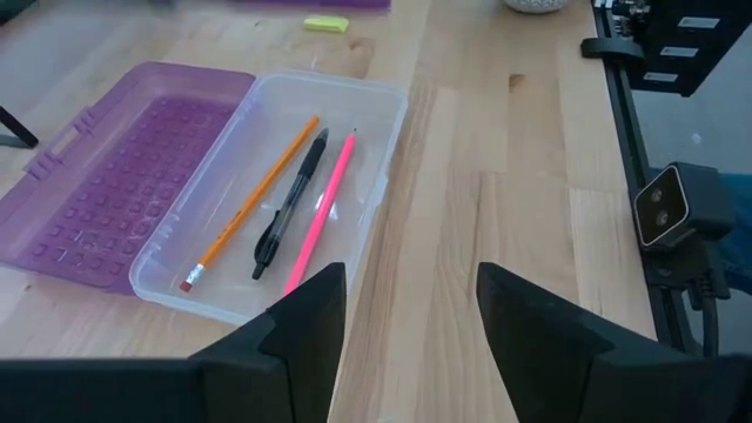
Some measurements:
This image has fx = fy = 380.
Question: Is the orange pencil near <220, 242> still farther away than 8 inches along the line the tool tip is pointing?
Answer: Nope.

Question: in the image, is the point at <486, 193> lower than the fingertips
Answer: Nope.

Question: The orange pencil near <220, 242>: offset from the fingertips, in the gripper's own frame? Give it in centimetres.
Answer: Go 12.4 centimetres to the left, 5.6 centimetres down and 15.1 centimetres forward.

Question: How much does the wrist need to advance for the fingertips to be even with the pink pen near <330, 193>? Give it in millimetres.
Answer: 185 millimetres ahead.

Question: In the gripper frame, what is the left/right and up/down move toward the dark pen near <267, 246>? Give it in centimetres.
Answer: The in-plane displacement from the gripper axis to the dark pen near <267, 246> amounts to 8.8 centimetres to the left and 5.5 centimetres down.

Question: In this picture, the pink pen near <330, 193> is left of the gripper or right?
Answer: It's left for the pink pen near <330, 193>.

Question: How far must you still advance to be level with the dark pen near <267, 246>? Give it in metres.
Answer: Something like 0.143 metres.

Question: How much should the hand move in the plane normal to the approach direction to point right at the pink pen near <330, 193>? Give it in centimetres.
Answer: To line the gripper up with the pink pen near <330, 193> in its own frame, it should move 4.8 centimetres to the left and 2.9 centimetres down.

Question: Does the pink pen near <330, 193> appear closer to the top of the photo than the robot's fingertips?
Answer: Yep.

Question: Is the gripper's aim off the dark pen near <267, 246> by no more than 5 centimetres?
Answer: Nope.

